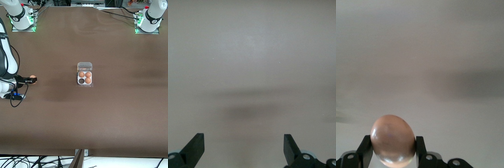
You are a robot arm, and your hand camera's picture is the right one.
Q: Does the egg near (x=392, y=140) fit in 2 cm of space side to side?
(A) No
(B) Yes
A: A
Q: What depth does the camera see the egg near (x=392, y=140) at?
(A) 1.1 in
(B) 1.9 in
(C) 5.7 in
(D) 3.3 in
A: C
